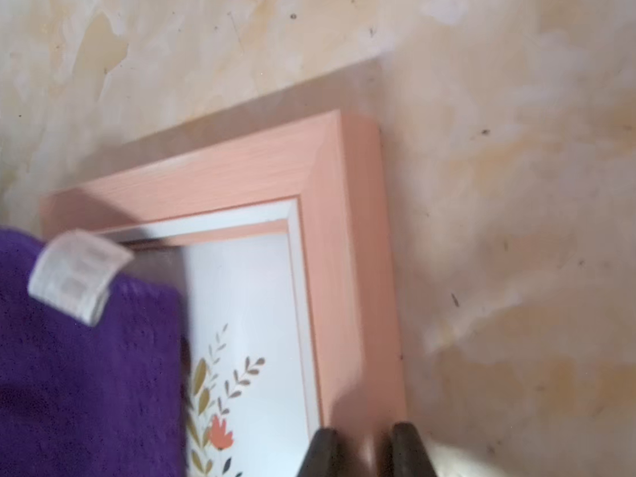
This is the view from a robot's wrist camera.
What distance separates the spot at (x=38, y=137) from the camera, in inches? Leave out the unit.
8
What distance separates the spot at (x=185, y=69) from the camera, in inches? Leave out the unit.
6
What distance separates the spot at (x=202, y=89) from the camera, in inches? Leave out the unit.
6
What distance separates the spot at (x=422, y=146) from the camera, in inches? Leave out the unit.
4
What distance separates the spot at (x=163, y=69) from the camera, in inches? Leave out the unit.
6
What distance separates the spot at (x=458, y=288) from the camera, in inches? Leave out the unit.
4
